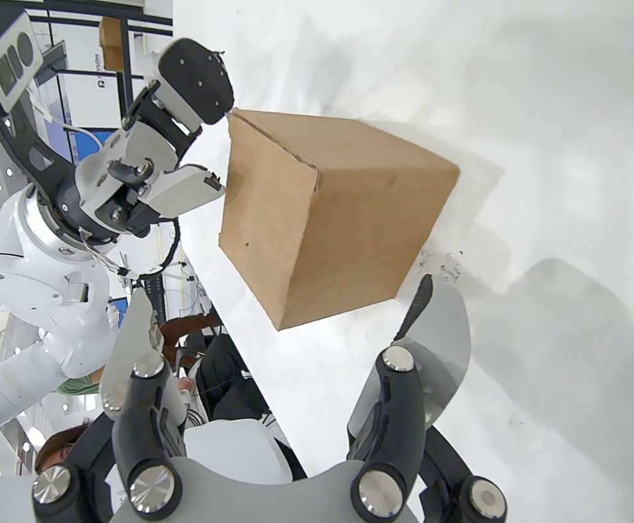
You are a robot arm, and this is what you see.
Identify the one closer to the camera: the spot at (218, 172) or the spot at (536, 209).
The spot at (536, 209).
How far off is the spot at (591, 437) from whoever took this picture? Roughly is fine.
About 111 mm.
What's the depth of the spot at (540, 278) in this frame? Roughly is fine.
About 122 mm.
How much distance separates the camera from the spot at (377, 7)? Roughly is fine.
About 168 mm.
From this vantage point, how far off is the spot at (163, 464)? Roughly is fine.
About 56 mm.
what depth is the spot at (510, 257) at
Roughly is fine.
About 131 mm.
